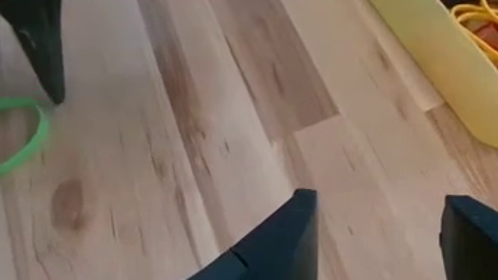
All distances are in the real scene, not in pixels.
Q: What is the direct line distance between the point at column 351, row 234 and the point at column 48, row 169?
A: 16.8 cm
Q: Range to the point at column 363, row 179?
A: 24.5 cm
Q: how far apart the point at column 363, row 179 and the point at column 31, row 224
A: 17.2 cm
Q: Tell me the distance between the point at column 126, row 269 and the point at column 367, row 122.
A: 14.6 cm
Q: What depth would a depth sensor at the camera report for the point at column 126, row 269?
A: 24.6 cm
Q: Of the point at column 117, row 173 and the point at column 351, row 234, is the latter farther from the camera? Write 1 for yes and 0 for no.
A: 0
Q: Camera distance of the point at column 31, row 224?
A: 26.5 cm
